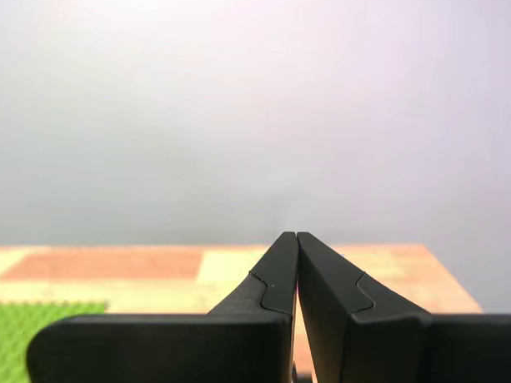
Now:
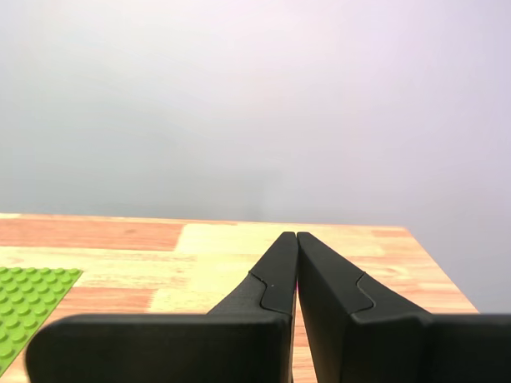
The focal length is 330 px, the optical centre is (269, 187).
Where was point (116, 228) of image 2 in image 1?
[139, 259]
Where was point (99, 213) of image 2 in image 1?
[122, 243]
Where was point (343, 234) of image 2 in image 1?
[361, 255]
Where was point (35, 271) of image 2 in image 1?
[66, 304]
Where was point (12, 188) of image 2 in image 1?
[41, 223]
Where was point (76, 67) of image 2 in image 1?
[98, 105]
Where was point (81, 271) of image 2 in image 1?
[108, 302]
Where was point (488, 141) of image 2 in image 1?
[507, 151]
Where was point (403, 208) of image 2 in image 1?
[423, 224]
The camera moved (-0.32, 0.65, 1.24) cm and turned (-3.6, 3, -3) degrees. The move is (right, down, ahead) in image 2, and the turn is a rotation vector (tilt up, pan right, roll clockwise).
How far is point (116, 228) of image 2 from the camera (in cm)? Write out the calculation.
Match in image 1: (139, 259)
Lens distortion: small
With the camera's turn undone = (139, 259) rotated by (3.6, -3, 3) degrees = (117, 232)
Disparity in y = 232 - 228 = 4 px, too small to triangulate
Depth ≈ 49.2 cm
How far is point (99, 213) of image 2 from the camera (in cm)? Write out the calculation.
Match in image 1: (122, 243)
Lens distortion: small
With the camera's turn undone = (122, 243) rotated by (3.6, -3, 3) degrees = (100, 215)
Disparity in y = 215 - 213 = 2 px, too small to triangulate
Depth ≈ 108.8 cm
